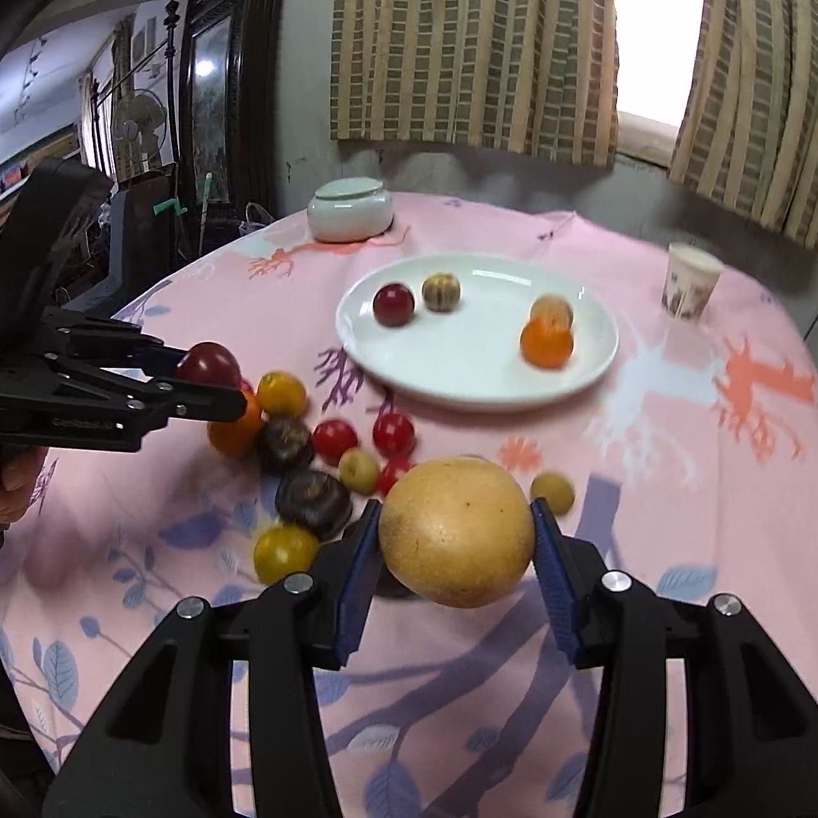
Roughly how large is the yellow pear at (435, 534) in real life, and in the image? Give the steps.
Physical size ≈ 4.2 cm
Endpoints: (380, 541), (533, 524)
Size in the image = √((533 − 380)² + (541 − 524)²) = 154 px
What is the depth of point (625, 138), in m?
0.763
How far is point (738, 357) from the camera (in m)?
0.344
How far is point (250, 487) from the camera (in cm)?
22.9
